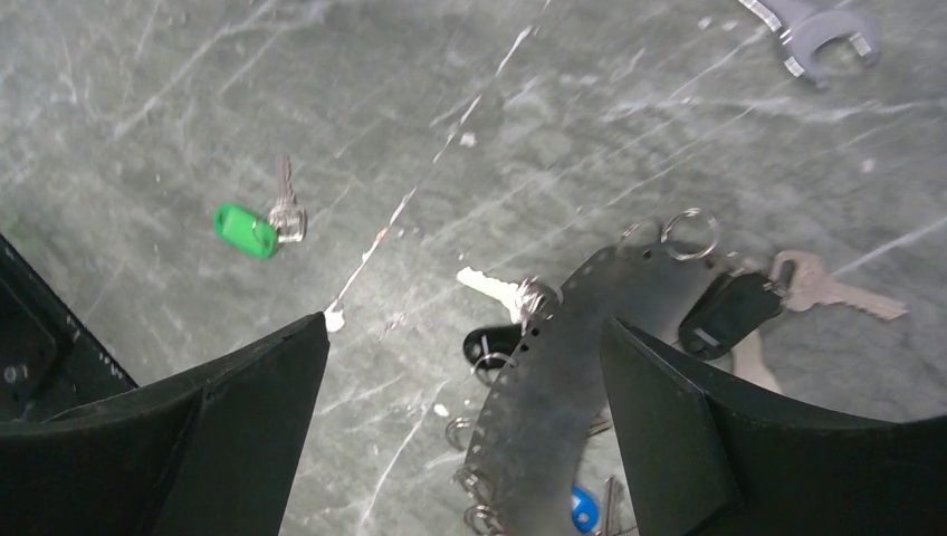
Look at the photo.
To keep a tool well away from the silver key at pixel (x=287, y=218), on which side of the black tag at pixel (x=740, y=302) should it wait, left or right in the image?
Right.
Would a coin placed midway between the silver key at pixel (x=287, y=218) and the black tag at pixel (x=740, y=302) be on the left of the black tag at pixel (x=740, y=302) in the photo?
Yes.
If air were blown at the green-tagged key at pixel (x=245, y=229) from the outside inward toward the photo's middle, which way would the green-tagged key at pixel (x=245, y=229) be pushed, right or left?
Right.
